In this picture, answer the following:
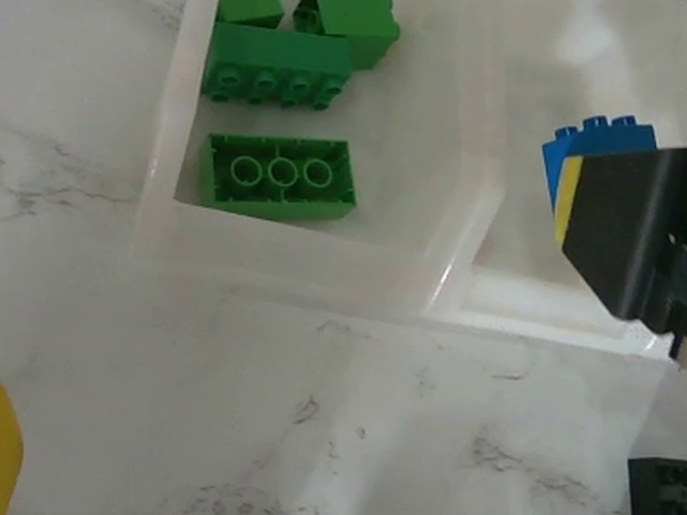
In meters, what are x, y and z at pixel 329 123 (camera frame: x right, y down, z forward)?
(-0.006, -0.065, 0.341)

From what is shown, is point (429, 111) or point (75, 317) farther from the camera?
point (429, 111)

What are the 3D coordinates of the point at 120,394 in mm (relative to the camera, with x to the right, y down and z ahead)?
(-85, 52, 275)

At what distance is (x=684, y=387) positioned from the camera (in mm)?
388

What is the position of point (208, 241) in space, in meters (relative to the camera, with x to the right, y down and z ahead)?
(-0.049, -0.006, 0.263)

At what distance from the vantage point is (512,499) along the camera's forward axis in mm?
327

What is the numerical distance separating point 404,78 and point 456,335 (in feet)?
0.415

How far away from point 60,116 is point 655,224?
0.768ft

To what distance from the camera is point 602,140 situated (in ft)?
0.937

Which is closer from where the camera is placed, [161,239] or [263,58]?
[161,239]

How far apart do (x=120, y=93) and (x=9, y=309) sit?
0.103 metres

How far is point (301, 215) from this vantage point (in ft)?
1.012

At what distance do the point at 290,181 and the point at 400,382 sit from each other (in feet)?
0.336

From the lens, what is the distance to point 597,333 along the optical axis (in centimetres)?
33.0

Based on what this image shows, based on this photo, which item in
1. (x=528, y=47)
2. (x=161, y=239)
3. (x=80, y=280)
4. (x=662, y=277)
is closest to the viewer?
(x=662, y=277)

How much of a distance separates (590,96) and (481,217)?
16.5 centimetres

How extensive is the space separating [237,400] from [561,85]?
26.4cm

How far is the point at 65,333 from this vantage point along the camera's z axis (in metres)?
0.273

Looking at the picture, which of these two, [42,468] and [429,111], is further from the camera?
[429,111]

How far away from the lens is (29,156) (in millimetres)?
286

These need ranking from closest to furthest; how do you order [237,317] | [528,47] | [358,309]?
1. [237,317]
2. [358,309]
3. [528,47]

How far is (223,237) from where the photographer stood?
0.864 ft

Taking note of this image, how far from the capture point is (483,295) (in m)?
0.303
